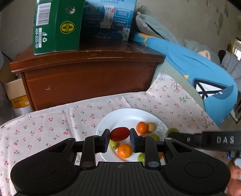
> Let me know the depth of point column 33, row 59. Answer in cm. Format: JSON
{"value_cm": 17.8}
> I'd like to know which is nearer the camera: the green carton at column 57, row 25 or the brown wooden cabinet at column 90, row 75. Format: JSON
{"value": "green carton"}
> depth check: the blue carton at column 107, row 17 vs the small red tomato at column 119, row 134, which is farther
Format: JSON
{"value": "blue carton"}
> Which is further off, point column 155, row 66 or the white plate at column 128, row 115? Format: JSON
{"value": "point column 155, row 66"}
